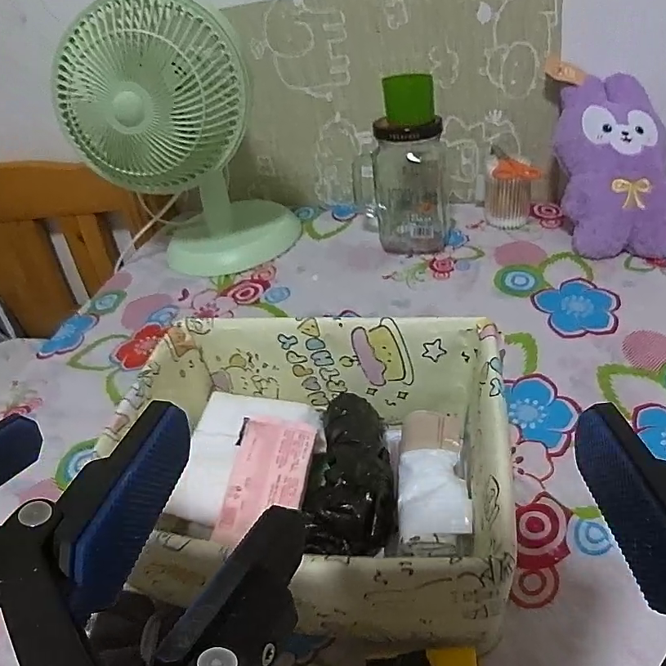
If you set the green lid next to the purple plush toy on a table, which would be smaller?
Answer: green lid
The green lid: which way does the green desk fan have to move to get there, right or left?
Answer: right
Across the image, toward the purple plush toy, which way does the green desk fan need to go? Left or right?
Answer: right
